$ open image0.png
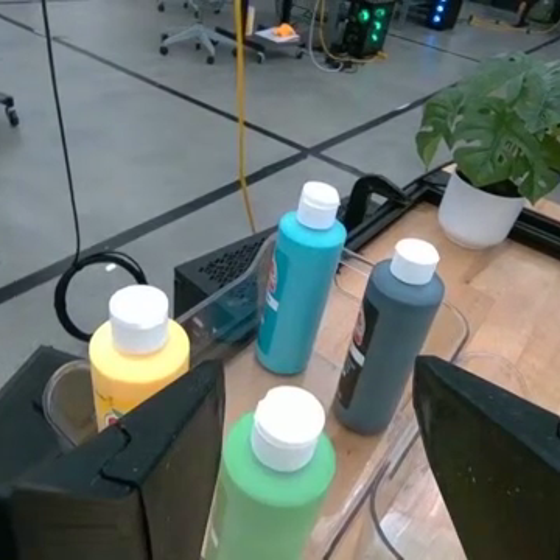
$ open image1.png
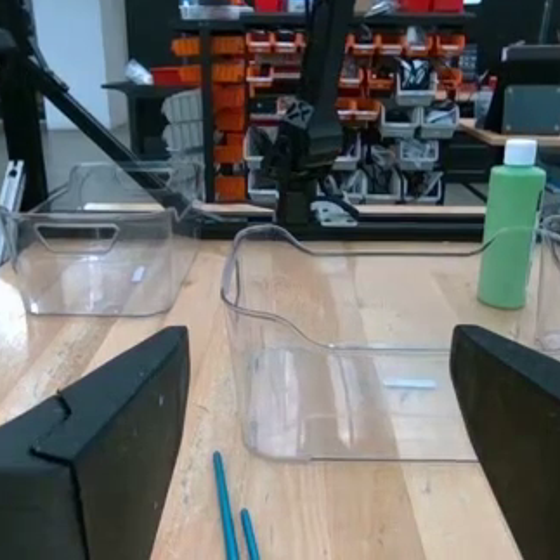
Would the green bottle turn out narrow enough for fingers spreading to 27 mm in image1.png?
No
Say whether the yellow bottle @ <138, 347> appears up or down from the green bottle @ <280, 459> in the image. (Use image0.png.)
Up
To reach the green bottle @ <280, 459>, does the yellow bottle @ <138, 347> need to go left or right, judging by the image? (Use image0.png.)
Right
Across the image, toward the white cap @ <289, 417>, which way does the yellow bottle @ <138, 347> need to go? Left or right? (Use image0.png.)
Right
